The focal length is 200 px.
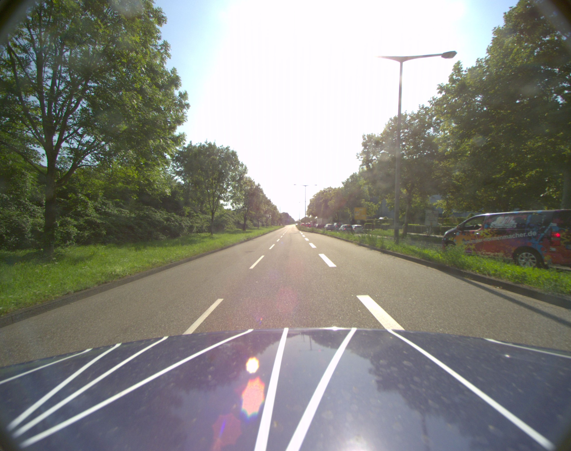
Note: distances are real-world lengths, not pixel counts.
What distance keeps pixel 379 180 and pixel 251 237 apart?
1624cm

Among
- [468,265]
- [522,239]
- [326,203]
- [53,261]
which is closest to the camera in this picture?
[468,265]

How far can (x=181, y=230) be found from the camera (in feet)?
62.1

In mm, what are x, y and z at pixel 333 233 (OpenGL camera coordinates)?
(5457, -716, -23166)

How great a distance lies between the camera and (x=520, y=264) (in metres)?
6.34

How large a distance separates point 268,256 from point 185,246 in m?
6.37

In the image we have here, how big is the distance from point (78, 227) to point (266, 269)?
35.5ft

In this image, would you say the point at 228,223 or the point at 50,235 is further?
the point at 228,223

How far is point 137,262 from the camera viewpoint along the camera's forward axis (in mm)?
7781

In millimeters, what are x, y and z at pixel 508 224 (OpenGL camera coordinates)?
(7568, 115, -6831)

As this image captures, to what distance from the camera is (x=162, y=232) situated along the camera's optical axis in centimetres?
1647

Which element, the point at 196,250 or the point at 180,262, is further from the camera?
the point at 196,250

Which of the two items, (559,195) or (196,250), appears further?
(559,195)

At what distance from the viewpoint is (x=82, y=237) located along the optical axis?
10258mm

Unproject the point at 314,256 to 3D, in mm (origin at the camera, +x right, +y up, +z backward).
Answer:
(1405, -1464, -10285)

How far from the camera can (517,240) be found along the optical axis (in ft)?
21.2

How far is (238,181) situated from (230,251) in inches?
384

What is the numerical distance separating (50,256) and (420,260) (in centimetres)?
1360

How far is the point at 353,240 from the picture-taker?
15.2 meters

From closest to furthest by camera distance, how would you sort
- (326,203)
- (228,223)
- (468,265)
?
(468,265)
(228,223)
(326,203)

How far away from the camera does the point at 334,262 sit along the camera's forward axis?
8.38 meters

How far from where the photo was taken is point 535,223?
6103 millimetres

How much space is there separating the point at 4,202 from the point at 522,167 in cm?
2804
